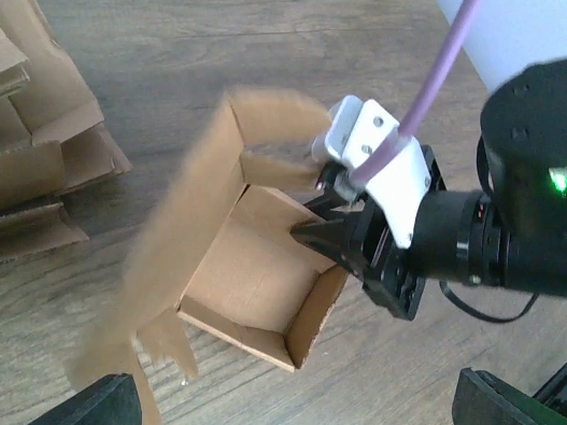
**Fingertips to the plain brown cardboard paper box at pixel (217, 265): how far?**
27.1 cm

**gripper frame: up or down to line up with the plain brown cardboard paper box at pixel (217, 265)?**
down

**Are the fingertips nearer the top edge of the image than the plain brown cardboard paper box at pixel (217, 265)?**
no

